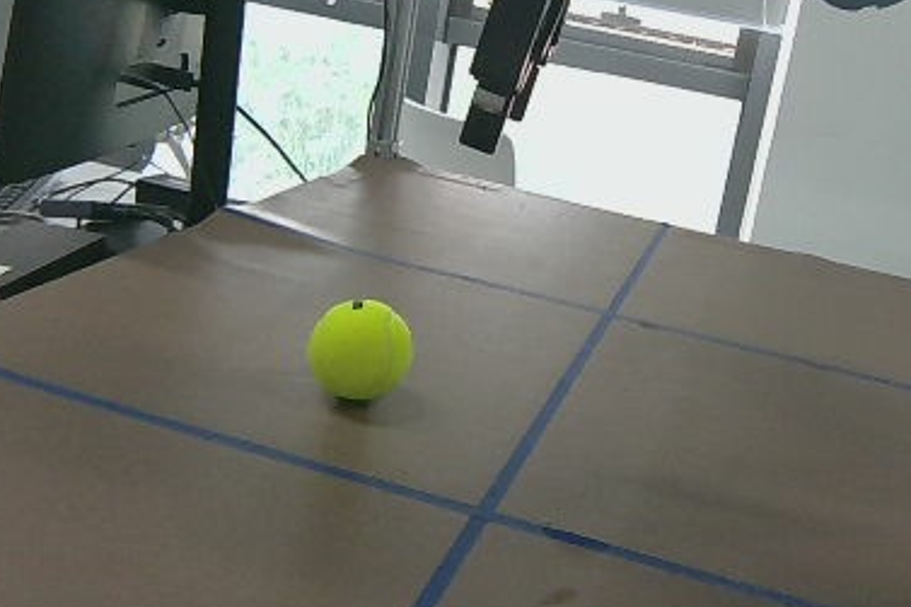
the tennis ball at (361,342) aperture needed (cm): 7
distance camera to the tennis ball at (361,342) (cm): 74
